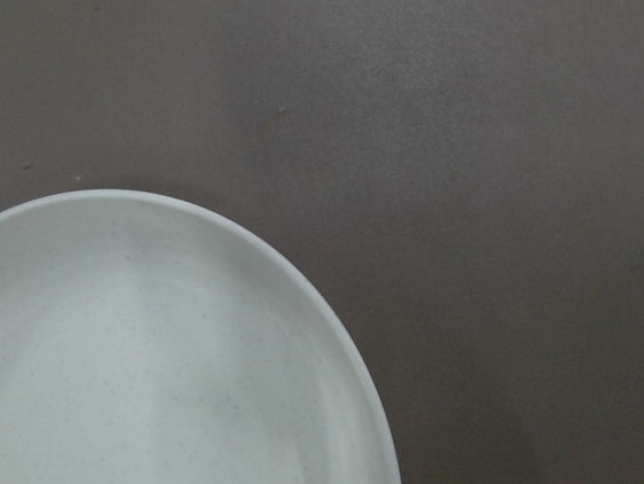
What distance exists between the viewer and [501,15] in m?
0.183

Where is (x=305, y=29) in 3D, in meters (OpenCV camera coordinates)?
(-0.006, -0.079, 0.197)

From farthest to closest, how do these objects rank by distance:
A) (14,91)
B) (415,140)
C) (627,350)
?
(14,91), (415,140), (627,350)

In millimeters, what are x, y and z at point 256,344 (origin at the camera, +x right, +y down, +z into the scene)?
(-23, 35, 182)

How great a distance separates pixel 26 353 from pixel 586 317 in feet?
0.639

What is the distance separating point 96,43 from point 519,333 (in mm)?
194

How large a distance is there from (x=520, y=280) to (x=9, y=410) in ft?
0.617

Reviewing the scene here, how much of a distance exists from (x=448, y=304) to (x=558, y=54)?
0.298ft

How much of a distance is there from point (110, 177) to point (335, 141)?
3.48 inches

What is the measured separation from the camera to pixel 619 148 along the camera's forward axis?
16.8cm

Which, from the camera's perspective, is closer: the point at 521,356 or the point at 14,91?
the point at 521,356

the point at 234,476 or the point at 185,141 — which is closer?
the point at 234,476

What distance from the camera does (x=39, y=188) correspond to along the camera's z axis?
0.211m

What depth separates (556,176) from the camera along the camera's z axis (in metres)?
0.171

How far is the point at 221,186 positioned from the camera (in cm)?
19.5

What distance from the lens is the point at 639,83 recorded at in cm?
17.0

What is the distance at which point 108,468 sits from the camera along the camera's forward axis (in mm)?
186

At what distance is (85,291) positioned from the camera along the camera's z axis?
0.193 m

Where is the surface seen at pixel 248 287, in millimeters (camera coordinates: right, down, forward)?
(-26, 16, 183)

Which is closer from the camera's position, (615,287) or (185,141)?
(615,287)

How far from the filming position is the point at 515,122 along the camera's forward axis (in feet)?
0.578

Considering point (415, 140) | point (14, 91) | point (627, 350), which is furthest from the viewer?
point (14, 91)

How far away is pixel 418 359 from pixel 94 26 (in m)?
0.182
